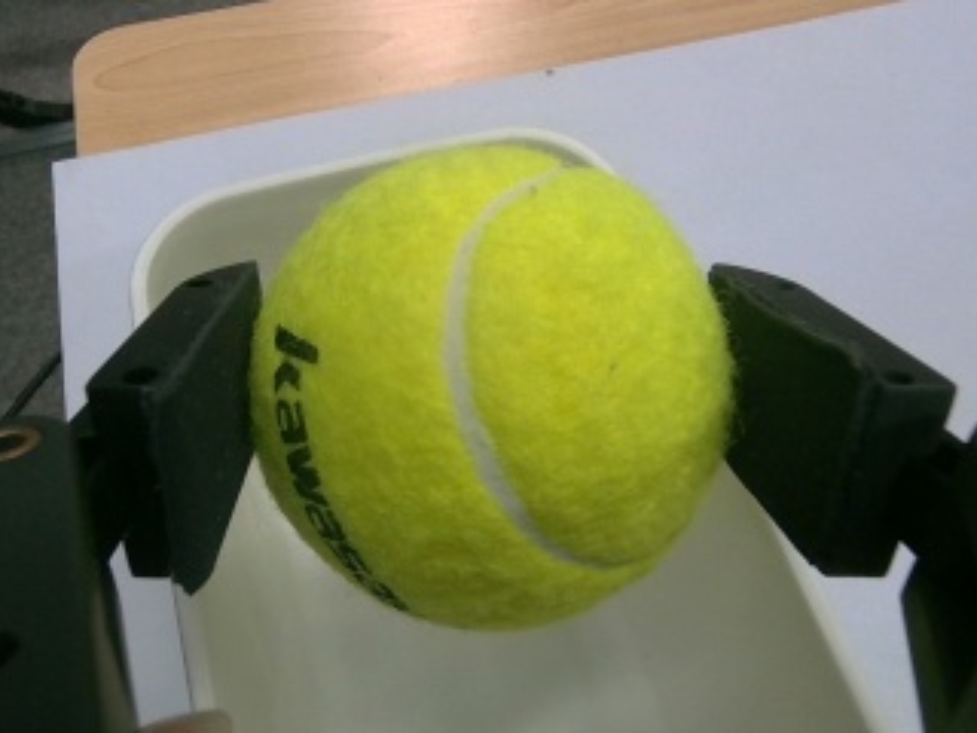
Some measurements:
<question>In the real world, how wide is the tennis ball in meters? Just the number.</question>
<answer>0.066</answer>
